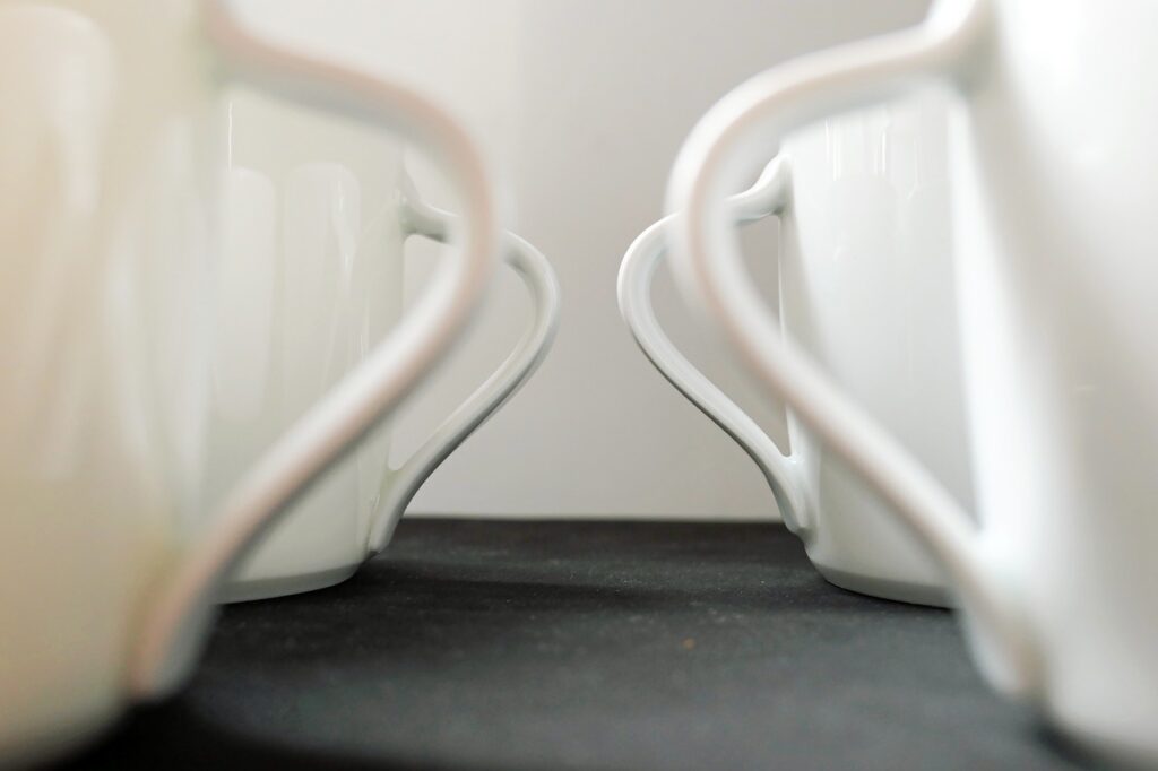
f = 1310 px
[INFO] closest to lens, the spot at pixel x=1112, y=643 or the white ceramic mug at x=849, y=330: The spot at pixel x=1112, y=643
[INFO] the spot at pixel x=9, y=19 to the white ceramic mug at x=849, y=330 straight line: 5.8 inches
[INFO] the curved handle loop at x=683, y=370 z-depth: 10.1 inches
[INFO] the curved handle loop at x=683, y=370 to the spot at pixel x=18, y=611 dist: 5.3 inches
